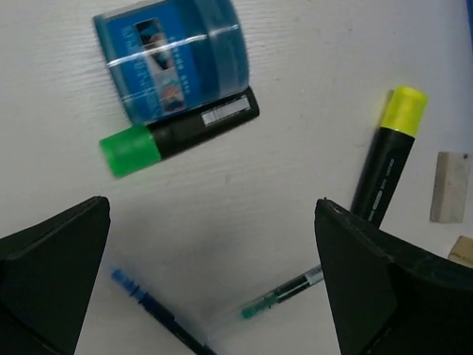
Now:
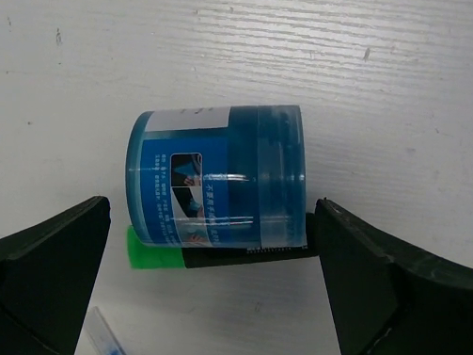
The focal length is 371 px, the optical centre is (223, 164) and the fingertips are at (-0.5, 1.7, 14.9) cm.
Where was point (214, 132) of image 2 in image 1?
[163, 5]
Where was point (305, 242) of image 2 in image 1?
[248, 84]
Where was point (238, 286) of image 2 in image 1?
[207, 167]
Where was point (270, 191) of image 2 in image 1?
[219, 43]
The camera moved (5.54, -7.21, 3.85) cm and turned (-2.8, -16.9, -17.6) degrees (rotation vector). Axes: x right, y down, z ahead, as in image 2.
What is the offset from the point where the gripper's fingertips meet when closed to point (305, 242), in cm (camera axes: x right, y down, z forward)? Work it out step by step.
Match in image 1: (248, 84)
Lens distortion: small
Without the rotation = (248, 84) rotated by (2.8, 16.9, 17.6) degrees = (392, 88)
Disparity in y = 88 − 242 = -154 px
Pixels from centre = 88 − 164 = -76 px
Depth = (focal length × move down − pixels from centre × move ahead) ÷ disparity = (371 × (-7.21) − (-76) × 3.85) ÷ (-154) = (-2674.91 − (-292.6)) ÷ (-154) = -2382.31 ÷ (-154) = 15.5 cm
Right of the camera = (x − centre x) × depth ÷ focal length = (305 − 223) × 15.5 ÷ 371 = 3.4 cm
Down from the camera = (y − centre y) × depth ÷ focal length = (242 − 164) × 15.5 ÷ 371 = 3.3 cm
From the fingertips = (right, down, depth) − fingertips = (3.4, 3.3, 15.5) − (-0.5, 1.7, 14.9) = (3.9, 1.6, 0.6) cm
Would the fingertips close on that exact spot? maybe
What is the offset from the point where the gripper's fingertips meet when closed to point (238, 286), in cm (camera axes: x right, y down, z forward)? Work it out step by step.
Match in image 1: (207, 167)
Lens distortion: small
Without the rotation = (207, 167) rotated by (2.8, 16.9, 17.6) degrees = (319, 161)
Disparity in y = 161 − 286 = -125 px
Pixels from centre = 161 − 164 = -3 px
Depth = (focal length × move down − pixels from centre × move ahead) ÷ disparity = (371 × (-7.21) − (-3) × 3.85) ÷ (-125) = (-2674.91 − (-11.55)) ÷ (-125) = -2663.36 ÷ (-125) = 21.3 cm
Right of the camera = (x − centre x) × depth ÷ focal length = (238 − 223) × 21.3 ÷ 371 = 0.9 cm
Down from the camera = (y − centre y) × depth ÷ focal length = (286 − 164) × 21.3 ÷ 371 = 7.0 cm
From the fingertips = (right, down, depth) − fingertips = (0.9, 7.0, 21.3) − (-0.5, 1.7, 14.9) = (1.4, 5.3, 6.4) cm
Would the fingertips close on that exact spot? no
